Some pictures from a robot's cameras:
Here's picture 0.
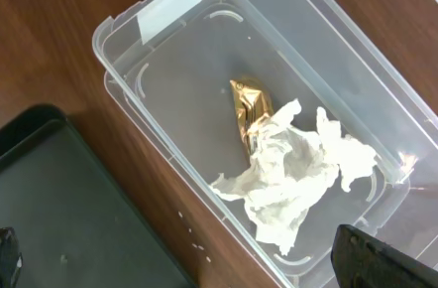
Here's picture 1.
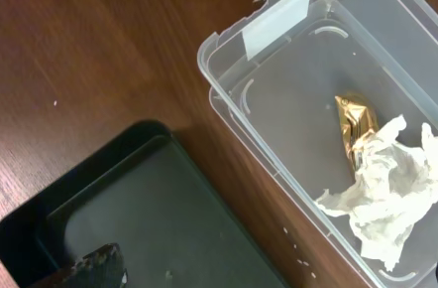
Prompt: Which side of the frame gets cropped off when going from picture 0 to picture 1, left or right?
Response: right

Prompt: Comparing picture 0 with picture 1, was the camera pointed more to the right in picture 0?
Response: yes

